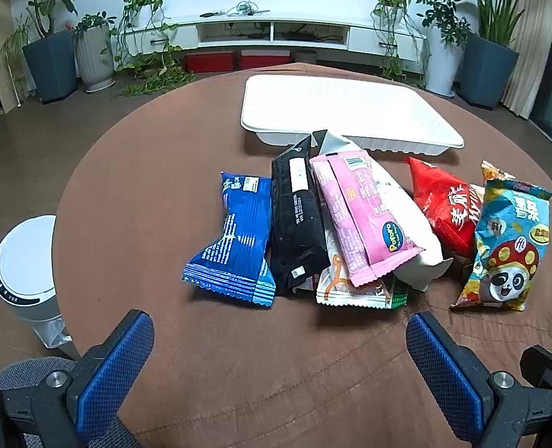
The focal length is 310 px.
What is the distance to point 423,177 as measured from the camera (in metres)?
0.272

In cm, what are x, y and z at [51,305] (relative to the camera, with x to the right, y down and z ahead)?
(-40.1, 14.3, 42.6)

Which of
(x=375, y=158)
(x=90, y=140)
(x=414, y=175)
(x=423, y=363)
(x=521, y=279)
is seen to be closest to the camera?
(x=423, y=363)

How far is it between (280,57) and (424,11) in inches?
44.50

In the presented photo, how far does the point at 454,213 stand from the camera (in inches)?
8.69

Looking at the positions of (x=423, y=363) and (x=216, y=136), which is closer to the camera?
(x=423, y=363)

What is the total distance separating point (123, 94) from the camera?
5.944ft

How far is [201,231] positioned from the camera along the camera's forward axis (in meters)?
0.274

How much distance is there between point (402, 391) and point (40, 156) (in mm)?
1895

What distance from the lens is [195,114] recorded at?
449 millimetres

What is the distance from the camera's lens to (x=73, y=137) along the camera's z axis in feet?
4.708

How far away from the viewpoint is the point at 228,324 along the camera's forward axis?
217mm

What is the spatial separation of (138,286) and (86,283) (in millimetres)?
54

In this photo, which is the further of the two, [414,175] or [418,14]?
[418,14]

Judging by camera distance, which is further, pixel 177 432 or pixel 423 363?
pixel 177 432

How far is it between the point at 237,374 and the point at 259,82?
41.8 centimetres

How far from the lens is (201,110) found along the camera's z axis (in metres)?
0.459

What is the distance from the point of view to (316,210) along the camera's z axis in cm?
23.4

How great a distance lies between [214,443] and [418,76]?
7.852 feet

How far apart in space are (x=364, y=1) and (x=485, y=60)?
0.948 metres

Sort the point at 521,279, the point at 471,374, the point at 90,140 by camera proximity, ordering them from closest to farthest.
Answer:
the point at 471,374
the point at 521,279
the point at 90,140

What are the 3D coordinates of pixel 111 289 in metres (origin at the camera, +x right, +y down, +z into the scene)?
(-0.140, 0.055, 0.230)

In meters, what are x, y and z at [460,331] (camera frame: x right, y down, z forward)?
(0.151, 0.088, 0.206)
